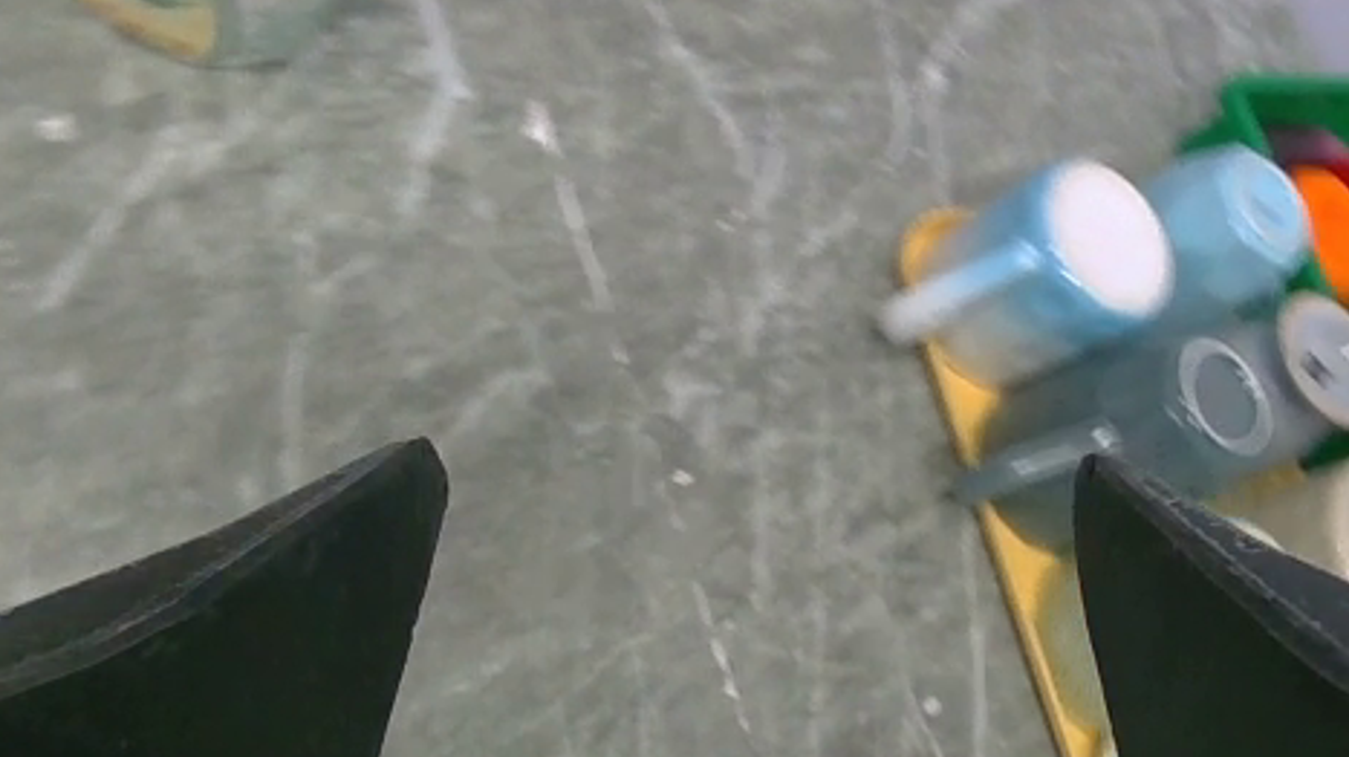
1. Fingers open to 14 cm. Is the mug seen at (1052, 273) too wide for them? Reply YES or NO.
NO
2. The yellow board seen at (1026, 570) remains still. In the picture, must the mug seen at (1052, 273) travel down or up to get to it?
Down
